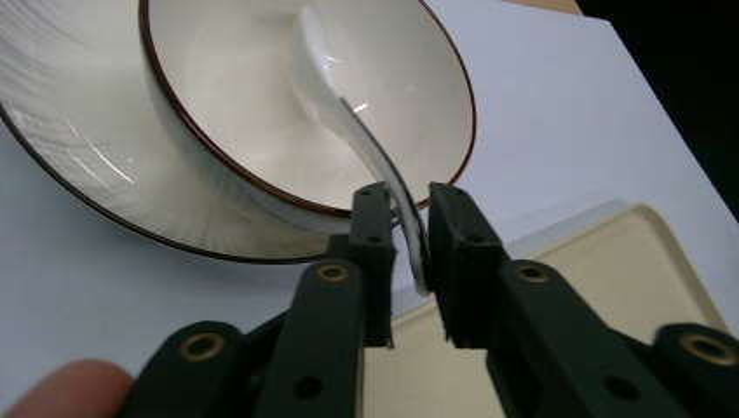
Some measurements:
In this image, the depth of the spot at pixel <530, 53> is roughly 352 mm.
The distance from the spot at pixel <121, 96> to the spot at pixel <115, 134> is 18 mm.
Of the spot at pixel <33, 330> and the spot at pixel <121, 96>, nearest the camera position is the spot at pixel <33, 330>.
As the crow flies, the spot at pixel <142, 338> to the spot at pixel <33, 330> is 30 mm.
